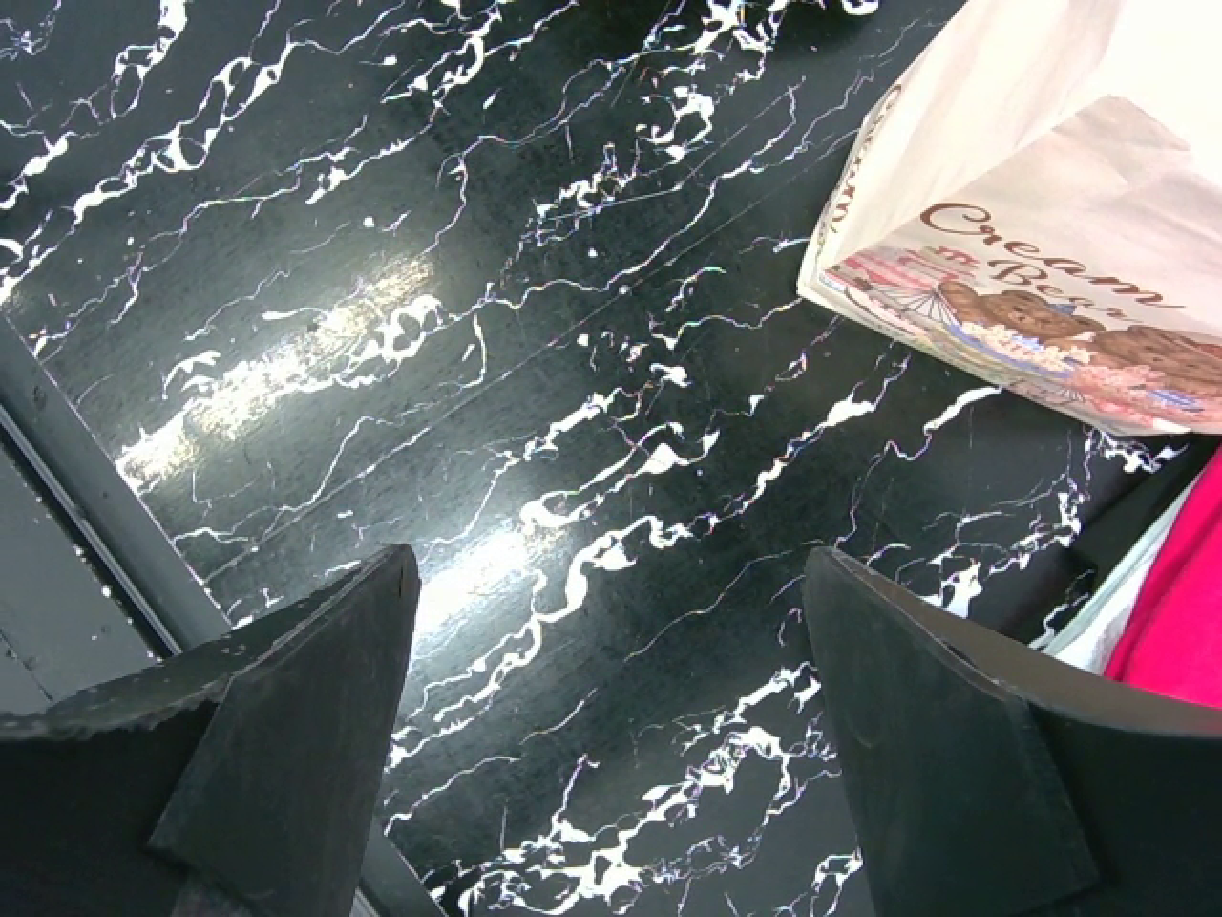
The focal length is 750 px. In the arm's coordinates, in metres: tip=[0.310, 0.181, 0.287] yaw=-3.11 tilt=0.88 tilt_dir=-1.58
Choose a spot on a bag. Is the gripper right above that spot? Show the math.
Bag: pixel (1033, 209)
Going straight down, the gripper lands at: (595, 506)
Offset right in the image ~ 0.129 m
Offset up in the image ~ 0.096 m
Image right, in the arm's axes = (cos(yaw), sin(yaw)) = (cos(-3.11), sin(-3.11)) = (-1.000, -0.032)
Image up, in the arm's axes = (-sin(yaw), cos(yaw)) = (0.032, -1.000)
Move = offset right * image right + offset up * image up = 0.129 * (-1.000, -0.032) + 0.096 * (0.032, -1.000) = (-0.126, -0.100) m
New position = tip + move = (0.310, 0.181) + (-0.126, -0.100) = (0.184, 0.081) m
Distance to move = sqrt((-0.126)**2 + (-0.100)**2) = 0.161 m
Lined up (within 0.02 m)? 0.161 >= 0.02, so no
